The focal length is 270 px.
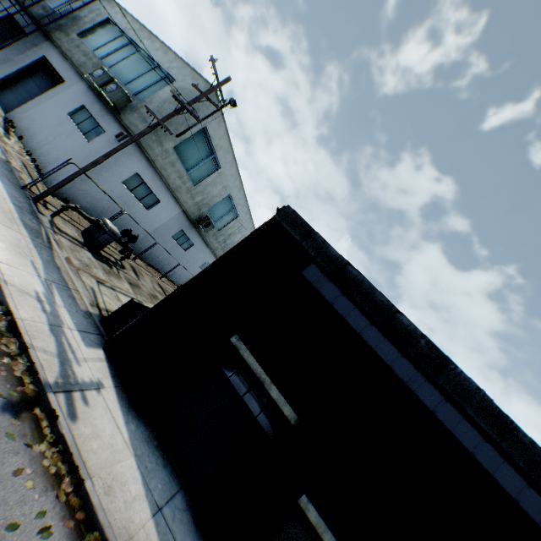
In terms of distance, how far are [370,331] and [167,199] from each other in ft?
54.2

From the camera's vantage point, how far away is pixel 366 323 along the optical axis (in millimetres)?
6145

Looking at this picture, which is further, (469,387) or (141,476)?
(469,387)

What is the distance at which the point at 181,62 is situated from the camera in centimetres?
1570

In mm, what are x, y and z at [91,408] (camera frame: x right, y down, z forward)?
(-3891, 3008, 5887)

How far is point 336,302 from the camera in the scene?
251 inches

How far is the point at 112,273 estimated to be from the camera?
43.3 feet

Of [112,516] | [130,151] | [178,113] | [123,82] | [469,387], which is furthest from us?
[123,82]

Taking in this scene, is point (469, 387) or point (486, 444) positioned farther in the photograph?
point (469, 387)

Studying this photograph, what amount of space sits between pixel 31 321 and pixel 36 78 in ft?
64.6

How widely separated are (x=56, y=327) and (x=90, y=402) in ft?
7.07

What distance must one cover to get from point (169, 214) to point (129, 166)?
4.86 m

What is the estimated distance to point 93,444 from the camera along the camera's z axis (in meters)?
5.29

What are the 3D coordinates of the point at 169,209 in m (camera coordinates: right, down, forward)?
(-7.12, -4.32, 19.08)

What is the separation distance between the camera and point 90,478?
15.5ft

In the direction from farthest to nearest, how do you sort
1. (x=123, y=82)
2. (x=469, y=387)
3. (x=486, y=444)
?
1. (x=123, y=82)
2. (x=469, y=387)
3. (x=486, y=444)

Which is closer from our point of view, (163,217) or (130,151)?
(130,151)

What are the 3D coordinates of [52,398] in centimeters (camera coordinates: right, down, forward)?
(-418, 246, 520)

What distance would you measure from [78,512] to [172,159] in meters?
16.0

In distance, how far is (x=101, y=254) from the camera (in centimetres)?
1369

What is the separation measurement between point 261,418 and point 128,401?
3594 mm

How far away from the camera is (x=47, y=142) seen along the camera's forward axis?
14.5m

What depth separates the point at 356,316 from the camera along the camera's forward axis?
6.22 meters
